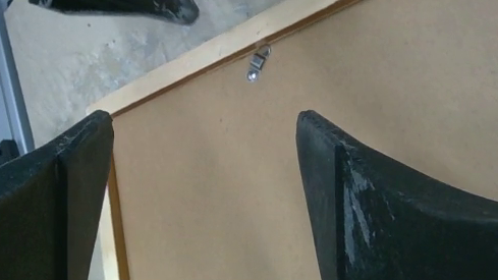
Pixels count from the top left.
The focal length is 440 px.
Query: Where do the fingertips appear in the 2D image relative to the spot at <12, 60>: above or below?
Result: In the 2D image, the fingertips are below the spot at <12, 60>.
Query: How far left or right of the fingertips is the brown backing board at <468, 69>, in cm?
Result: Probably 10.9 centimeters right.
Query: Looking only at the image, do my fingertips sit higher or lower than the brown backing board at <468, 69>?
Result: The fingertips are lower in the image.
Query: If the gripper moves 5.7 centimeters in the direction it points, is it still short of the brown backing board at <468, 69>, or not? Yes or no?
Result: no
